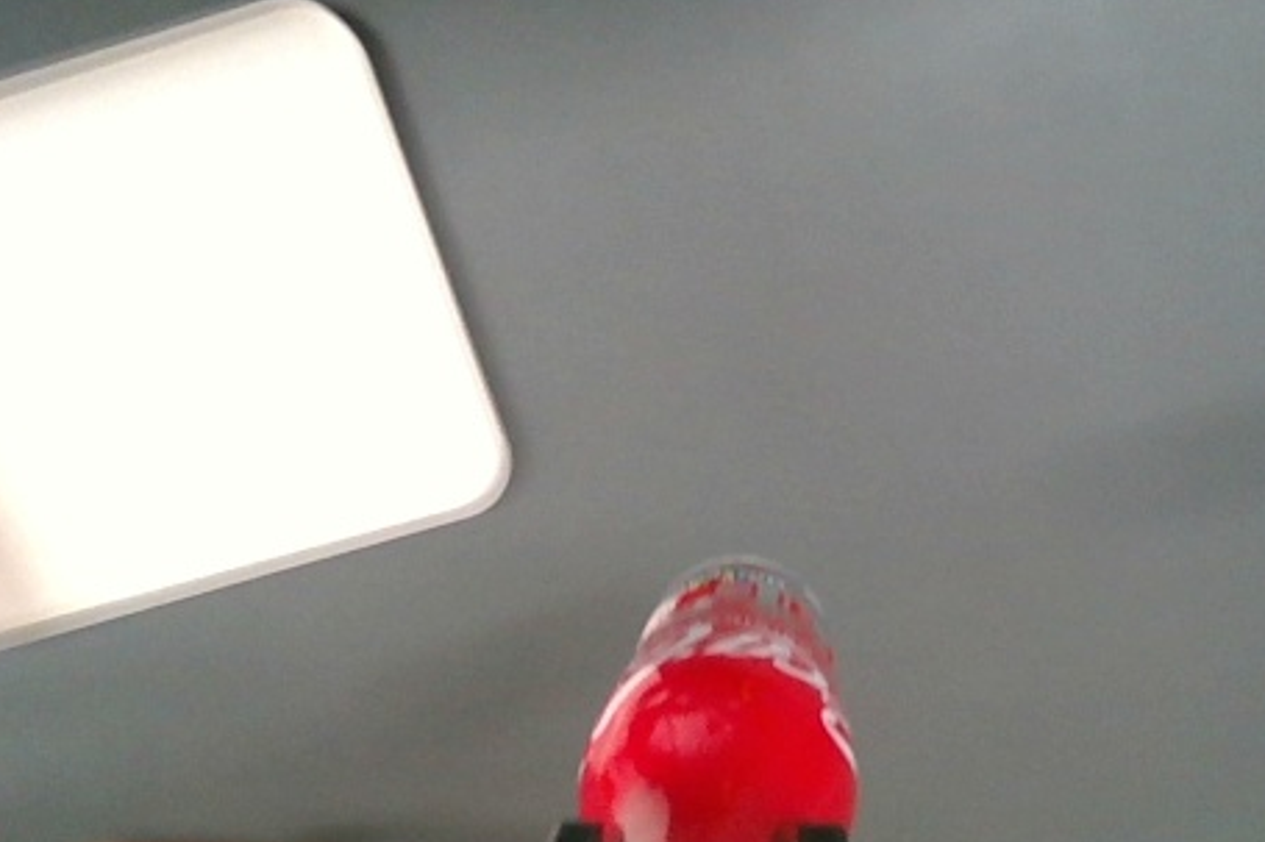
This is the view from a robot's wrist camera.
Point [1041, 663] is 0.0 cm above the tabletop.
